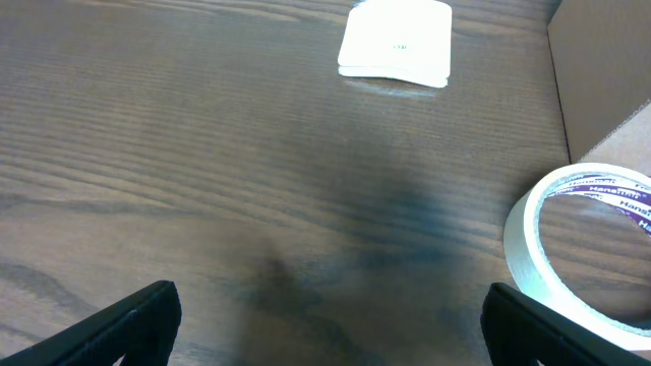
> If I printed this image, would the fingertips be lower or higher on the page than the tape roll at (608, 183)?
In the image, the fingertips appear lower than the tape roll at (608, 183).
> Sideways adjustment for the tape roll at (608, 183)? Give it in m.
Roughly 0.154 m right.
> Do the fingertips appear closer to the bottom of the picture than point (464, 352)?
No.
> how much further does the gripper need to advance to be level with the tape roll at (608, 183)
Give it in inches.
I'd say 3.5 in.
